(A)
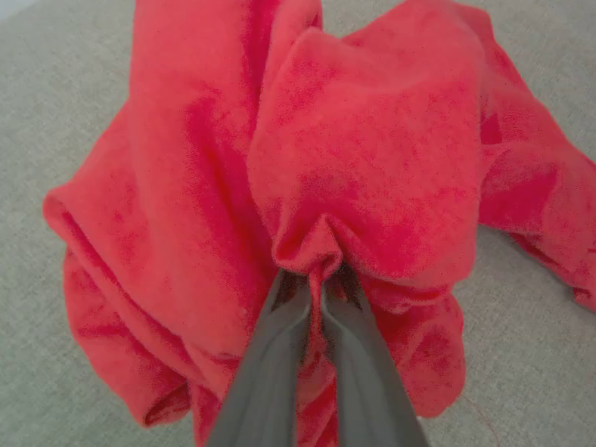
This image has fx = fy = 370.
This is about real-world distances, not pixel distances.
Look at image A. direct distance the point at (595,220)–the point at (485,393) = 100 millimetres
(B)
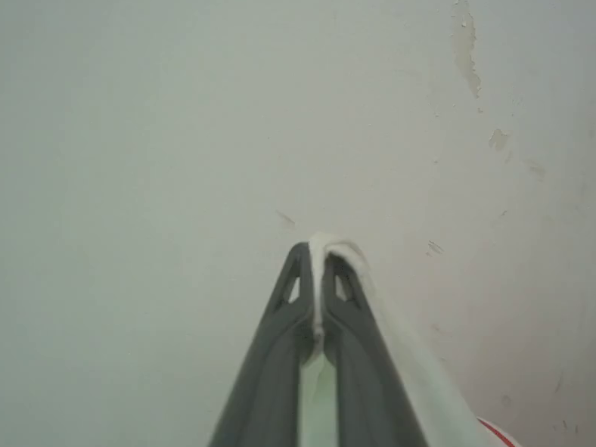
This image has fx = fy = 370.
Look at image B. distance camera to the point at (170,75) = 261 millimetres
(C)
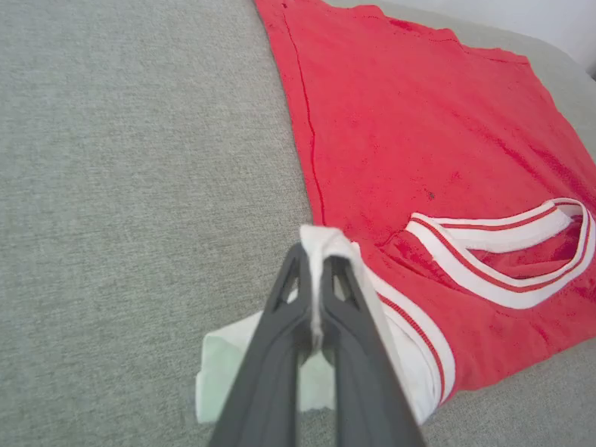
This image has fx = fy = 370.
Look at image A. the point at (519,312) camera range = 166 millimetres
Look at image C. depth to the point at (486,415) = 197 millimetres
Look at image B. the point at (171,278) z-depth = 267 millimetres
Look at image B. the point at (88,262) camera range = 260 millimetres
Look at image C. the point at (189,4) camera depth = 268 millimetres
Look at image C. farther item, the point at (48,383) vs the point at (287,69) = The point at (287,69)
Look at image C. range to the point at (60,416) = 135 millimetres
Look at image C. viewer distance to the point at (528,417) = 207 millimetres
